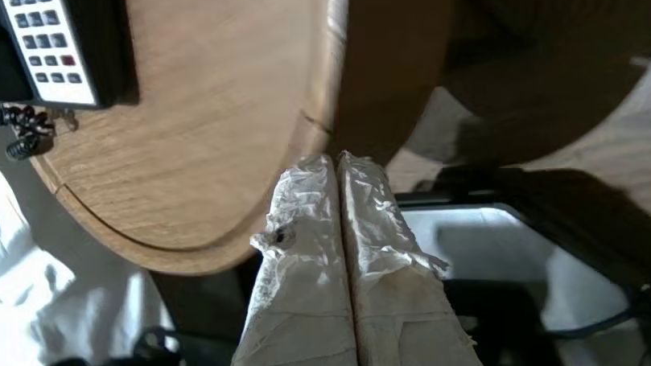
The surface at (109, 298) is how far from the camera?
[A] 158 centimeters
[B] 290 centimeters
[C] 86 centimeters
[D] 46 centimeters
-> [C]
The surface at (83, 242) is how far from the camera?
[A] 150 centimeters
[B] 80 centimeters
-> [B]
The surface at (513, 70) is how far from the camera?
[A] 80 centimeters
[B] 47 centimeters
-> [A]
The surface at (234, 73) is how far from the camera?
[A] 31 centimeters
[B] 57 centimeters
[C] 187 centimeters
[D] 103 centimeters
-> [A]
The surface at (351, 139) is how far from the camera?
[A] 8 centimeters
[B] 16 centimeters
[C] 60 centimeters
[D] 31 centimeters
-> [D]
